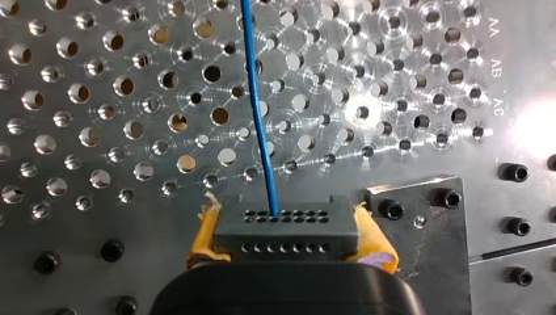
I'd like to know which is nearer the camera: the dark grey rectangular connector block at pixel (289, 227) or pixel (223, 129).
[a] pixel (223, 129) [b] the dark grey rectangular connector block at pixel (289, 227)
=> [b]
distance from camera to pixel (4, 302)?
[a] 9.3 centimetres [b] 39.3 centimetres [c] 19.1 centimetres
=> [c]
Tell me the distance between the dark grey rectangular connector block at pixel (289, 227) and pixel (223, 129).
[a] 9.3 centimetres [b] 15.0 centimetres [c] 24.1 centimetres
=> [a]
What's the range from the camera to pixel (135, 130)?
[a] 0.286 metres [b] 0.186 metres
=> [b]
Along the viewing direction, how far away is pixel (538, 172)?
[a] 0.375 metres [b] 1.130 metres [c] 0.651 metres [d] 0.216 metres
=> [d]
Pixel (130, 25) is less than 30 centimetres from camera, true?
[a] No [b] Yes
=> [b]
